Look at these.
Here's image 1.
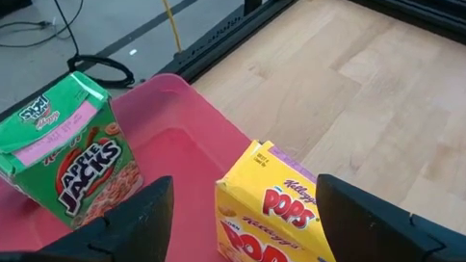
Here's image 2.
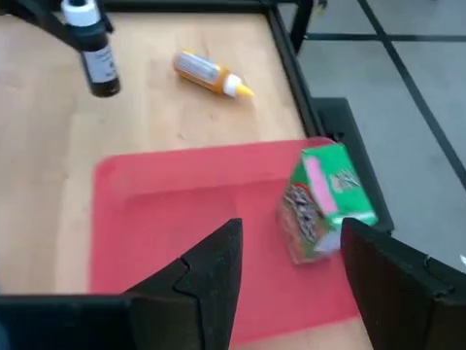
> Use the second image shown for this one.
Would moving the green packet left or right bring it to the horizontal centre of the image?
Left.
